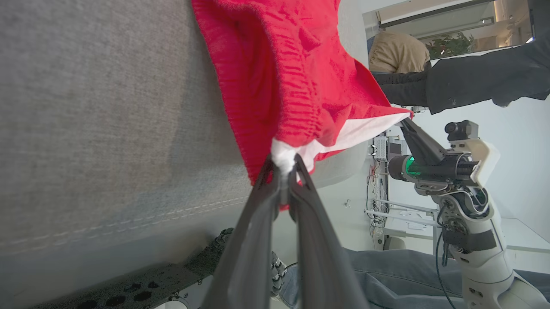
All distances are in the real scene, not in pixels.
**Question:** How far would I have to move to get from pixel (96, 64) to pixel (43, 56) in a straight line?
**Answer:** Somewhere around 16 millimeters.

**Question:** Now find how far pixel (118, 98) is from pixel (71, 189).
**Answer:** About 41 millimeters, straight-line.

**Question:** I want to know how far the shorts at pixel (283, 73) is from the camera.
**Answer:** Depth: 92 millimeters.

